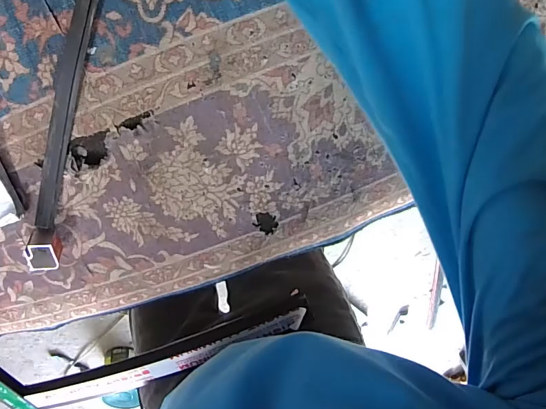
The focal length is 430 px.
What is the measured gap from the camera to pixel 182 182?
385 millimetres

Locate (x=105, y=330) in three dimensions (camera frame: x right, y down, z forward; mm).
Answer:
(-611, 504, 1493)

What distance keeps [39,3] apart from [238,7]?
0.16 m

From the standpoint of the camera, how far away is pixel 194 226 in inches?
16.23

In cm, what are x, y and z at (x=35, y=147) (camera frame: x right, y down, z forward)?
(-20.5, -4.5, 32.7)

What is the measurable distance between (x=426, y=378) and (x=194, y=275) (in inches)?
10.96

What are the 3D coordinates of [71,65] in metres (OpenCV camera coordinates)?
(-0.157, -0.108, 0.294)

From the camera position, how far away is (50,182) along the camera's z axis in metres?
0.34

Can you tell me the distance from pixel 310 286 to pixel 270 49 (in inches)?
13.25

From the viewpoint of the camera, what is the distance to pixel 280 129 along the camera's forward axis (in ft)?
1.25

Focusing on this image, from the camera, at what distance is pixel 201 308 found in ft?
2.11

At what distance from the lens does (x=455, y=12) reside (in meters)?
0.19

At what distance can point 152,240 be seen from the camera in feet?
1.34

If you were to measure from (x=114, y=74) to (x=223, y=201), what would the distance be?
157mm

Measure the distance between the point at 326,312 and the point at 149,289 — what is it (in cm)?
24.1

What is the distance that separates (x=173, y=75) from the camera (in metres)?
0.33

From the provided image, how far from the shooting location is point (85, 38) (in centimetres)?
28.7
